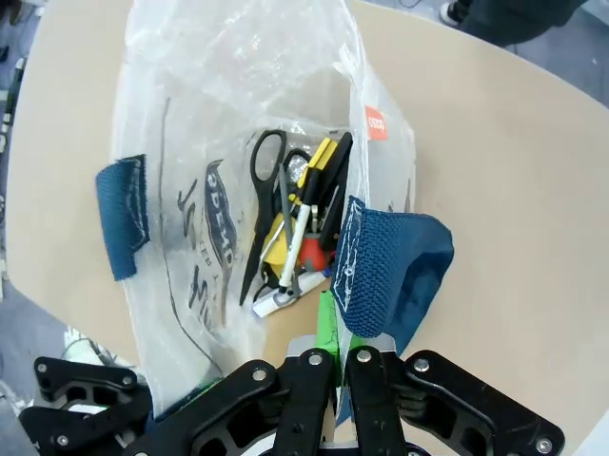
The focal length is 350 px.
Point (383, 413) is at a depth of 76 mm.
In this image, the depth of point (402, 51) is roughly 357 mm.
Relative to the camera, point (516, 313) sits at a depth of 365 mm.
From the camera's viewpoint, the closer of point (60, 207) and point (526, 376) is point (526, 376).
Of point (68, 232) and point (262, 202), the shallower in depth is point (262, 202).
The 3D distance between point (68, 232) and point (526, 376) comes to 746 mm.
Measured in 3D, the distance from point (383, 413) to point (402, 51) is 398 mm.
